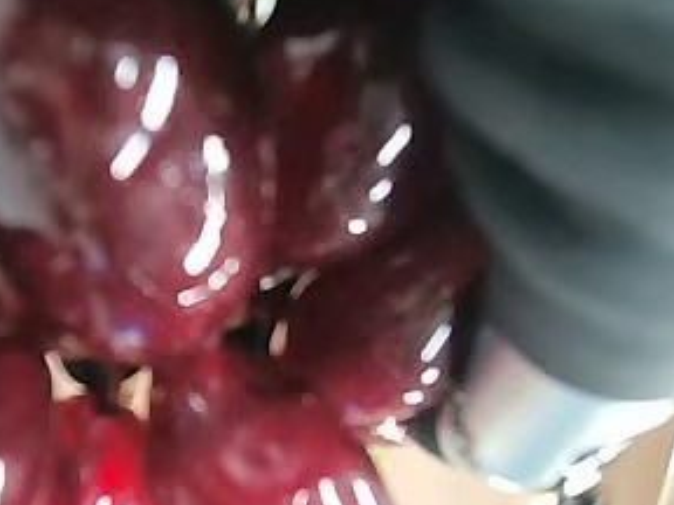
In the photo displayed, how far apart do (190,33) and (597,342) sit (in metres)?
0.044

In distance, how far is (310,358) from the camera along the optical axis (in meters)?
0.085

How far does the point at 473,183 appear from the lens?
0.068m

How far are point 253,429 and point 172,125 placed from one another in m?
0.032

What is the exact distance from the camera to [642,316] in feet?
0.203

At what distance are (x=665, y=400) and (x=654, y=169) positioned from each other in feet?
0.090

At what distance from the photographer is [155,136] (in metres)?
0.064

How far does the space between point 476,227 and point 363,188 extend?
1.3 cm

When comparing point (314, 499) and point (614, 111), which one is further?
point (314, 499)

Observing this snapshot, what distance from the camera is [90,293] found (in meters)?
0.068

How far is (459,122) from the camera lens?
0.066 meters

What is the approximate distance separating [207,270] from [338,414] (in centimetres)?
2.6

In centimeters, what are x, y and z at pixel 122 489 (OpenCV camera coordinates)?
(-2.8, 3.1, 9.0)

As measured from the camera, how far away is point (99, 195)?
6.4cm

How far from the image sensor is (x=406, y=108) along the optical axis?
73mm

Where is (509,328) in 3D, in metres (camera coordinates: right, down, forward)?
(0.017, 0.008, 0.073)

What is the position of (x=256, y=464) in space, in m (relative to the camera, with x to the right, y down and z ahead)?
(-0.009, 0.022, 0.076)

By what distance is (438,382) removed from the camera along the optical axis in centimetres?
8.3
